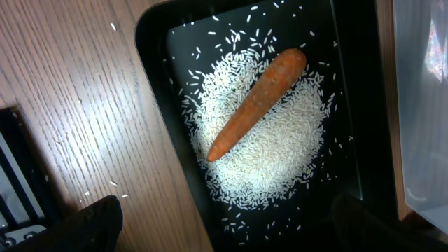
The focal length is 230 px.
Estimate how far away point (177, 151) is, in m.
0.197
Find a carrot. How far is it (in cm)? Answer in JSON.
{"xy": [283, 71], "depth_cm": 19.3}
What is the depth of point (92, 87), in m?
0.207
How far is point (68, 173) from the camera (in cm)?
22.5
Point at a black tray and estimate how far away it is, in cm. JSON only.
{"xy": [341, 20], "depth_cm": 21.0}
